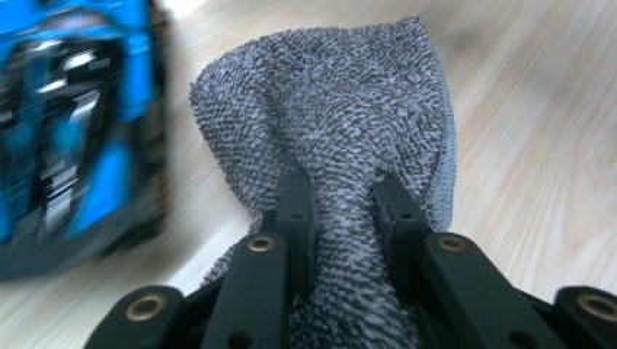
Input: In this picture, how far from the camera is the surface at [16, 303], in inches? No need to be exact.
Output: Around 4 in
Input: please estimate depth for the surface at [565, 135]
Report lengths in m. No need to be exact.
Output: Around 0.16 m
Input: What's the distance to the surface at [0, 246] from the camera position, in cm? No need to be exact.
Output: Around 9 cm
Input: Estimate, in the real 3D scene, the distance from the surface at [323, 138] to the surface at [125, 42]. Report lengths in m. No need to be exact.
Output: Around 0.10 m
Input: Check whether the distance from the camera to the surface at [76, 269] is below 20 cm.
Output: Yes
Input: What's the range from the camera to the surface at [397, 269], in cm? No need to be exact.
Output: Around 8 cm
